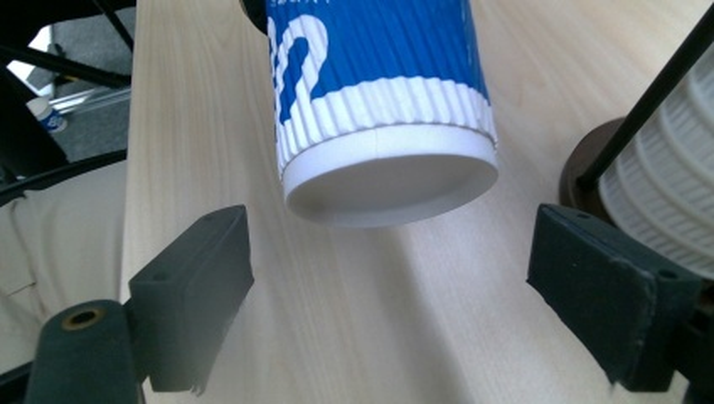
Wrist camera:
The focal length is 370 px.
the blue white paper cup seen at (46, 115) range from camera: 42 inches
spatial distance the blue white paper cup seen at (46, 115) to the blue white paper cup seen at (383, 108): 53 inches
